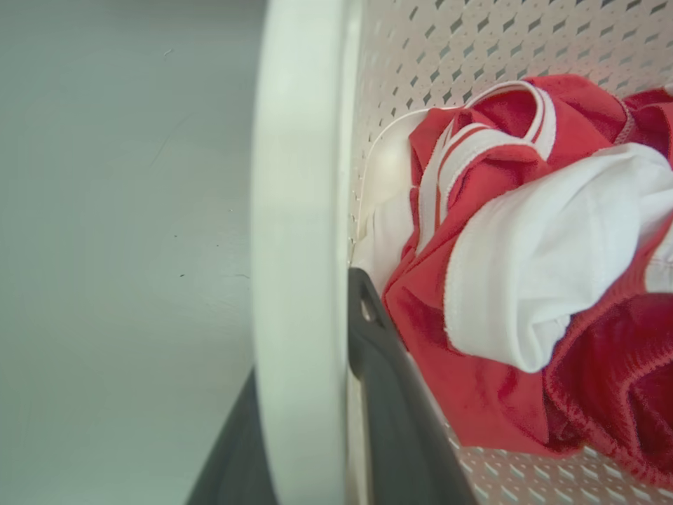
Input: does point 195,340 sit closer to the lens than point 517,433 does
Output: nope
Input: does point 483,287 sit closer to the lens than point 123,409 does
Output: yep
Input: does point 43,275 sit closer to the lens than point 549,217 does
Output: nope
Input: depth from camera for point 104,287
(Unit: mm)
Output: around 198 millimeters
